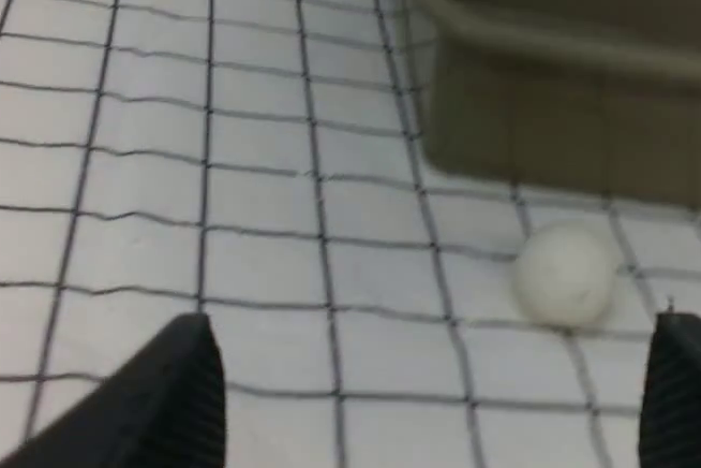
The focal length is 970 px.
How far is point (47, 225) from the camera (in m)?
0.354
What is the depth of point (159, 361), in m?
0.100
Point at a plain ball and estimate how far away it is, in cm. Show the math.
Pixel: (567, 262)
Edges: (552, 325), (575, 223)
Size in the image = sqrt((575 - 552)**2 + (325 - 223)**2) = 105 px
Real size ~ 4.1 cm
Distance from the camera = focal length * real size / size in the image = 970 * 4.1 / 105 = 37.9 cm
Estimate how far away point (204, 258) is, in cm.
36.3
